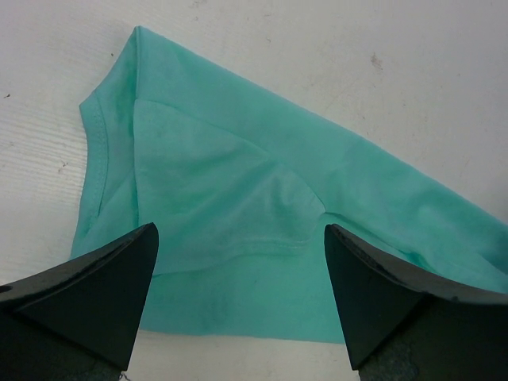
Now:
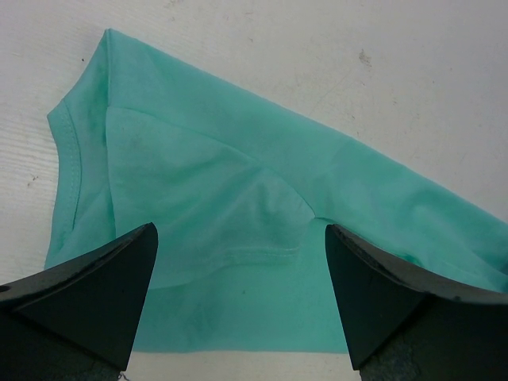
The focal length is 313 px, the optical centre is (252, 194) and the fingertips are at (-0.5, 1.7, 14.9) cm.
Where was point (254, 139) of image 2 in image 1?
[271, 135]
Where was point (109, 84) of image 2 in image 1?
[138, 78]
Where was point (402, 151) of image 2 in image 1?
[409, 152]
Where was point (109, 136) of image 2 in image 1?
[136, 126]
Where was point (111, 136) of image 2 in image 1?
[138, 126]
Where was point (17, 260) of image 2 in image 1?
[47, 241]
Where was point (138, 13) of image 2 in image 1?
[165, 12]
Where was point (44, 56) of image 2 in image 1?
[77, 50]
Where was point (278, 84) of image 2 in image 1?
[293, 83]
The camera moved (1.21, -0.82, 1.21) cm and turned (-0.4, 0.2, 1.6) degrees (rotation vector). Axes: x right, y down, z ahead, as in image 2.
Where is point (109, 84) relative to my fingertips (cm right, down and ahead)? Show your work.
Same point in image 1: (138, 78)
Lens distortion: small
With the camera's turn undone = (138, 78) rotated by (0.4, -0.2, -1.6) degrees = (133, 79)
Shift in x = 133 - 109 = 24 px
Pixels from centre = 133 - 252 = -119 px
Depth = (focal length * move right - pixels from centre * move ahead) / shift = (313 * 1.21 - (-119) * 1.21) / 24 = (378.73 - (-143.99)) / 24 = 522.72 / 24 = 21.8 cm
Right of the camera = (x - centre x) * depth / focal length = (109 - 252) * 21.8 / 313 = -10.0 cm
Down from the camera = (y - centre y) * depth / focal length = (84 - 194) * 21.8 / 313 = -7.7 cm
From the fingertips = (right, down, depth) - fingertips = (-10.0, -7.7, 21.8) - (-0.5, 1.7, 14.9) = (-9.5, -9.4, 6.9) cm
Would closing now pinch that exact spot? no
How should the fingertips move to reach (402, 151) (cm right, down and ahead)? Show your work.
Same point in image 1: (409, 152)
Lens distortion: small
With the camera's turn undone = (409, 152) rotated by (0.4, -0.2, -1.6) degrees = (407, 145)
Shift in y = 145 - 151 = -6 px, too small to triangulate
Depth ≈ 34.5 cm
Right of the camera = (x - centre x) * depth / focal length = (402 - 252) * 34.5 / 313 = 16.5 cm
Down from the camera = (y - centre y) * depth / focal length = (151 - 194) * 34.5 / 313 = -4.7 cm
From the fingertips = (right, down, depth) - fingertips = (16.5, -4.7, 34.5) - (-0.5, 1.7, 14.9) = (17.0, -6.4, 19.6) cm
Would closing now pinch that exact spot? no
